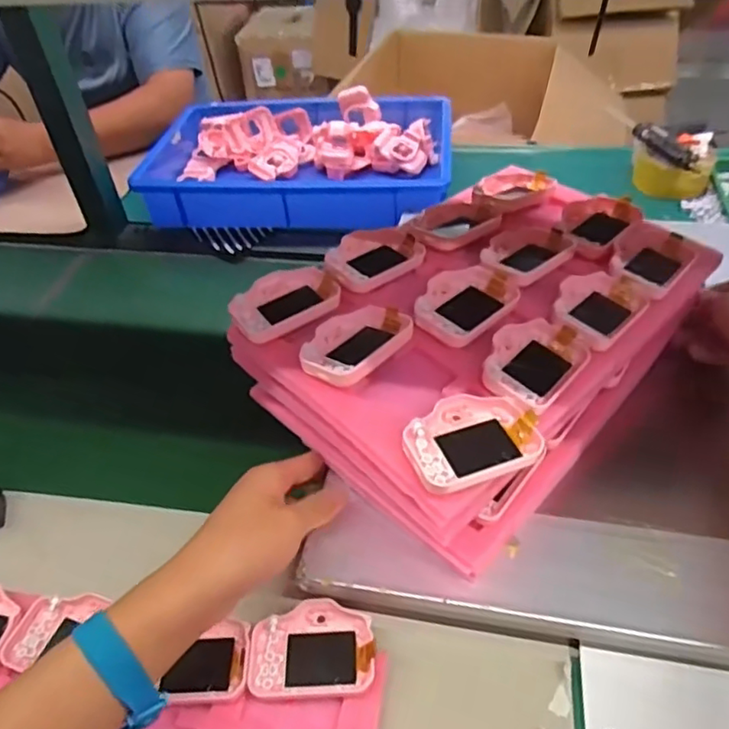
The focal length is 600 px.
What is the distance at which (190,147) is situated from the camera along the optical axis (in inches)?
37.55

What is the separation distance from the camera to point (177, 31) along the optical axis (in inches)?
41.19

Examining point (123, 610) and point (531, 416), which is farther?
point (531, 416)

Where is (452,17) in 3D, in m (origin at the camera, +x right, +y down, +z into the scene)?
(0.313, -1.229, 2.142)

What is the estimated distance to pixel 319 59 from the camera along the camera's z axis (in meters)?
2.106

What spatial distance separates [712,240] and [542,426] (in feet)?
1.558

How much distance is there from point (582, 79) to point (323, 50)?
3.670 feet

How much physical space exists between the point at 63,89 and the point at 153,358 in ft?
1.139

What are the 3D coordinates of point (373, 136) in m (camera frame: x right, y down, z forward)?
(0.014, -0.351, 0.929)

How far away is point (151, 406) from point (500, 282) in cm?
54.4

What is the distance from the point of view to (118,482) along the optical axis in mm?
804

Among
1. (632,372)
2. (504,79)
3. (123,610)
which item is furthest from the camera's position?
(504,79)

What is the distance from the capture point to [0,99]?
1.152 meters

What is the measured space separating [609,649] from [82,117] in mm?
818

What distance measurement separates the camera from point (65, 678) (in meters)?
0.321

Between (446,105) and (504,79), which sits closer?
(446,105)

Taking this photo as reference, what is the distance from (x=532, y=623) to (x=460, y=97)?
1.468 meters

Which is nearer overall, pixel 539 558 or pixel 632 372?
pixel 539 558

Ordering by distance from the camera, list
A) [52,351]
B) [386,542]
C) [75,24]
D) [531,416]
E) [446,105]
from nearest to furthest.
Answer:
[531,416] < [386,542] < [52,351] < [446,105] < [75,24]

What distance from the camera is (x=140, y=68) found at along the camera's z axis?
1.052m

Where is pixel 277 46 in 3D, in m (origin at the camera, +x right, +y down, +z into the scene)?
(-0.316, -1.146, 2.181)

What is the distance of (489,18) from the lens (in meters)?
2.160

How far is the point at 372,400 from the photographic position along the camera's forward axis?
1.344ft
